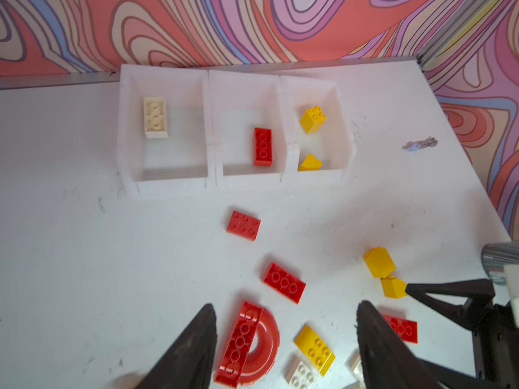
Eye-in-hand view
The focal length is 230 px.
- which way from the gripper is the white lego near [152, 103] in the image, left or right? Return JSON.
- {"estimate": "left"}
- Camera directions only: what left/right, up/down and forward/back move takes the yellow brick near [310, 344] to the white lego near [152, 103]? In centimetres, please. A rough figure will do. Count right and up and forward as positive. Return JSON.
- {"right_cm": -26, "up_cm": 35, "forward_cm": 4}
